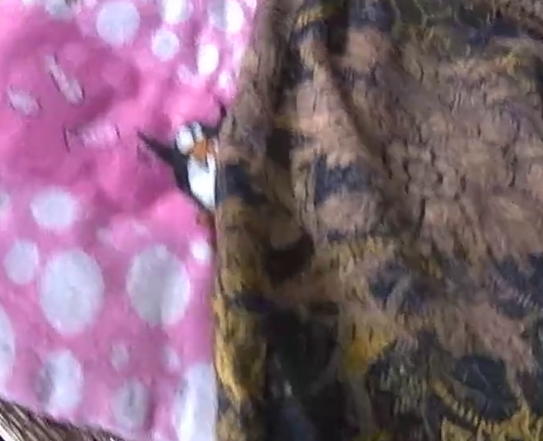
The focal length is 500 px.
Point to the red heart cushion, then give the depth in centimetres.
not in frame
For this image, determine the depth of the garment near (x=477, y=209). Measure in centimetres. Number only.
19.7
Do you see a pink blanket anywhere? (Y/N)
Y
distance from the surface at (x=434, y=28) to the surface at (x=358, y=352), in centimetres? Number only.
20.5
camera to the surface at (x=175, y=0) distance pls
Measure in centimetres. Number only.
21.6
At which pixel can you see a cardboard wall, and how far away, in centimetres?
not in this picture
